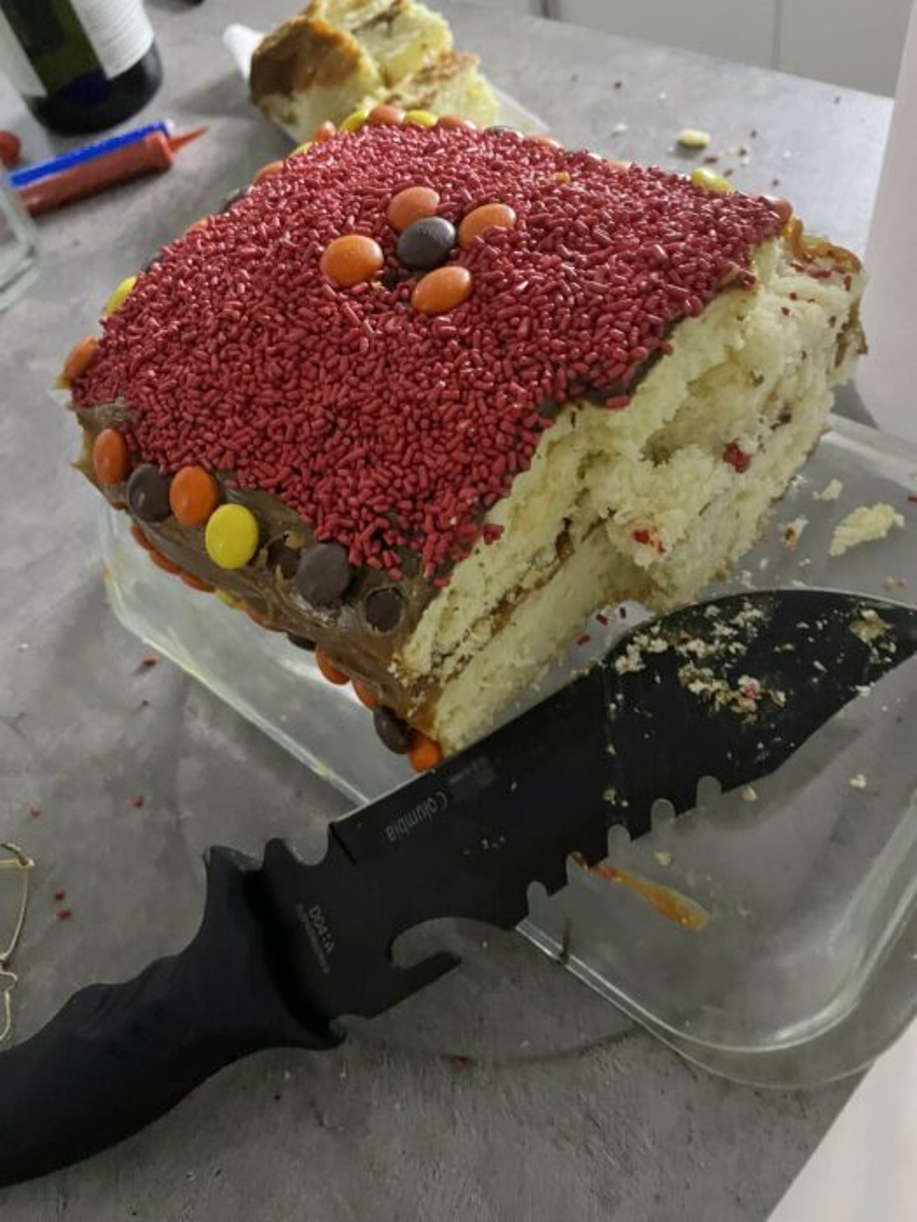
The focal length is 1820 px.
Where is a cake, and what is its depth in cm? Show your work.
Location: (463, 405)
Endpoints: (86, 468), (861, 336)
Size in pixels = sqrt((861 - 86)^2 + (468 - 336)^2) = 786 px
Actual size: about 21.0 cm
Depth = focal length * actual size / size in pixels = 1820 * 21.0 / 786 = 48.6 cm
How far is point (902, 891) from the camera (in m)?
0.477
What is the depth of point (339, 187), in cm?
51.2
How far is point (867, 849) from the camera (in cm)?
49.1
